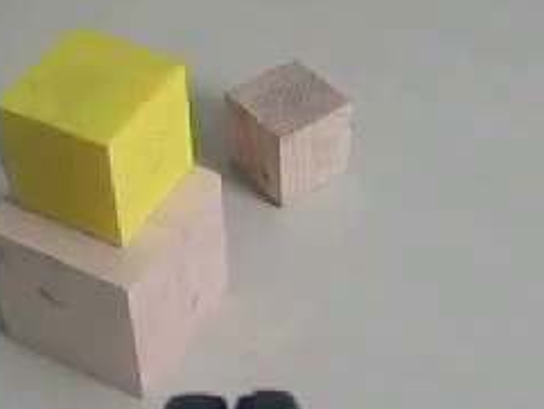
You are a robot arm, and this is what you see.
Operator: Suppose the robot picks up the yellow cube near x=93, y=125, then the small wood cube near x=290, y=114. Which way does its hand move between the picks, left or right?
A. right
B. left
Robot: A
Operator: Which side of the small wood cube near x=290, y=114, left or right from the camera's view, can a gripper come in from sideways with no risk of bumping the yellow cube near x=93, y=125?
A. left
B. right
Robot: B
